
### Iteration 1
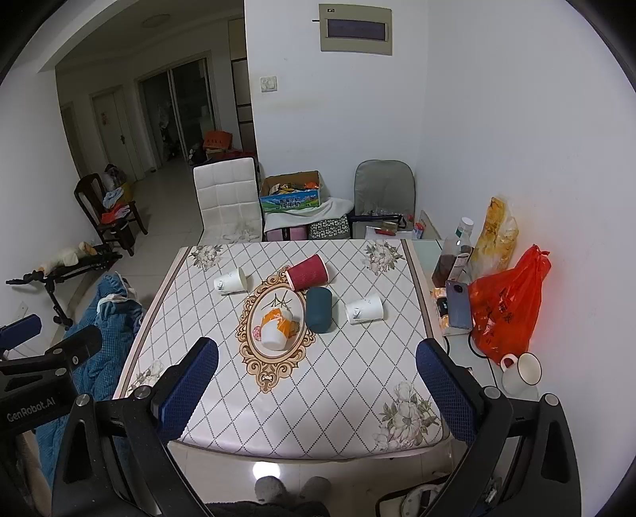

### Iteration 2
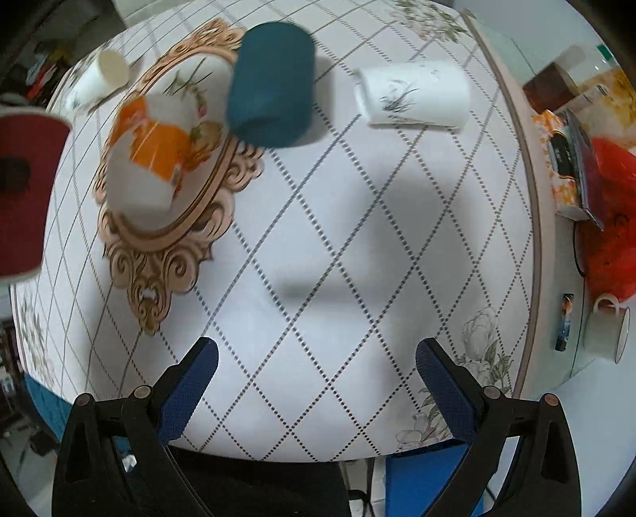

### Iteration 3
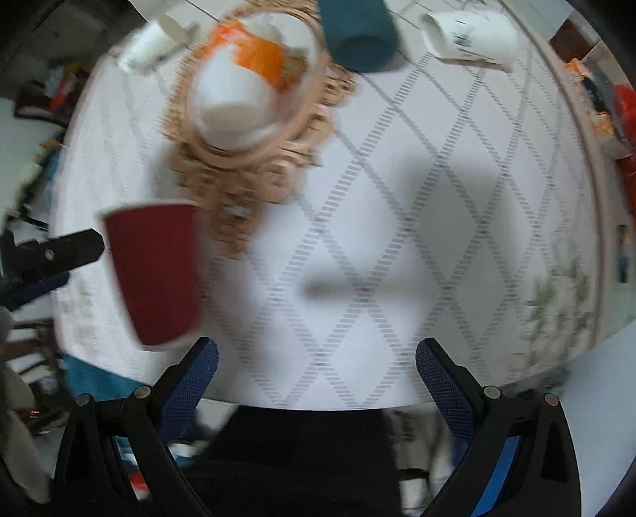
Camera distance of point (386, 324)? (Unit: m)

about 0.176 metres

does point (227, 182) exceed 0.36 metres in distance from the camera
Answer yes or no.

no

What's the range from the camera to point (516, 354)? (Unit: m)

about 0.159 metres

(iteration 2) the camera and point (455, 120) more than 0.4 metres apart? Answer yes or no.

no

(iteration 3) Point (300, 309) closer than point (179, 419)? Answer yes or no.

no

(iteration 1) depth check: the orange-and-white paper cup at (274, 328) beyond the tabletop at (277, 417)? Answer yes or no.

yes

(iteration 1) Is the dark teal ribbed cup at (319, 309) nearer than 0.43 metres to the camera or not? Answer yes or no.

no

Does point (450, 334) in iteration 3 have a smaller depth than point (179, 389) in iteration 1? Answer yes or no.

no

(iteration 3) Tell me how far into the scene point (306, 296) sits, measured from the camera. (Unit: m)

about 0.184 metres

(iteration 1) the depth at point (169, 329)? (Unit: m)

about 0.616 metres

